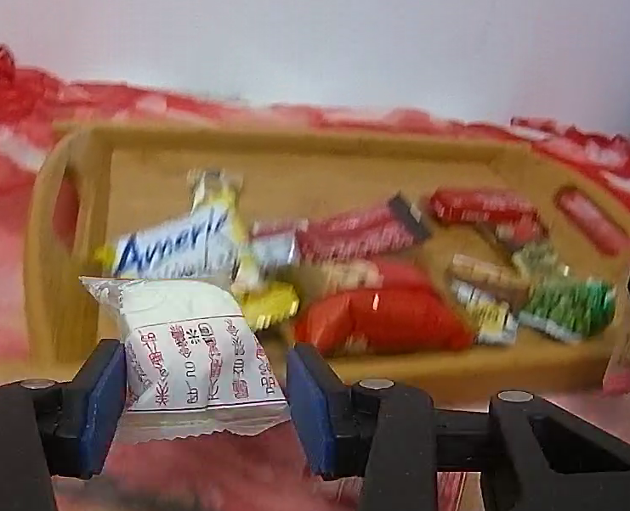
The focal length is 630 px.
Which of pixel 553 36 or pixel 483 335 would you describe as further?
pixel 553 36

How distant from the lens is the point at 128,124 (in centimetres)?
42.5

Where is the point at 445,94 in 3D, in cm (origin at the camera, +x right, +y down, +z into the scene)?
(15.3, -18.1, 70.5)

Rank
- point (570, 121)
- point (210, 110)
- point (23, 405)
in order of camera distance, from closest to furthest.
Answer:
point (23, 405) → point (210, 110) → point (570, 121)

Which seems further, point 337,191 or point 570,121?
point 570,121

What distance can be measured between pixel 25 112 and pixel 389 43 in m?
0.387

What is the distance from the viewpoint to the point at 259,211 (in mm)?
383

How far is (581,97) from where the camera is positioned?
0.735 metres

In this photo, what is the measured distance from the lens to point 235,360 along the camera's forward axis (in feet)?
0.490

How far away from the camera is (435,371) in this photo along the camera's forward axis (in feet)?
0.850

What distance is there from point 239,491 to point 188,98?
403 mm

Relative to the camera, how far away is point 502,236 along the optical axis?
382mm

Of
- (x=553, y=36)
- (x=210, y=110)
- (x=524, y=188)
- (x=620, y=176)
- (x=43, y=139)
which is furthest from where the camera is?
(x=553, y=36)

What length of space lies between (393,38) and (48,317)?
53.2cm

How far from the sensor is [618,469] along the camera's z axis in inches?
3.20

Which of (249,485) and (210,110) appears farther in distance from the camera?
(210,110)

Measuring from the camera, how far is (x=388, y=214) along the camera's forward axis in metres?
0.356

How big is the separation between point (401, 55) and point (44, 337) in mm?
546

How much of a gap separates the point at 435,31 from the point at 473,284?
0.433 m

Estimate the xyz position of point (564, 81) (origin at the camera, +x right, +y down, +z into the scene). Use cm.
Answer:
(31.4, -20.5, 71.8)

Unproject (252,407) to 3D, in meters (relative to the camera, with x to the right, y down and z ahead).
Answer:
(-0.014, 0.036, 0.144)

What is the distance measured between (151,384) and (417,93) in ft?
2.021

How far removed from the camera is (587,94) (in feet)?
2.405
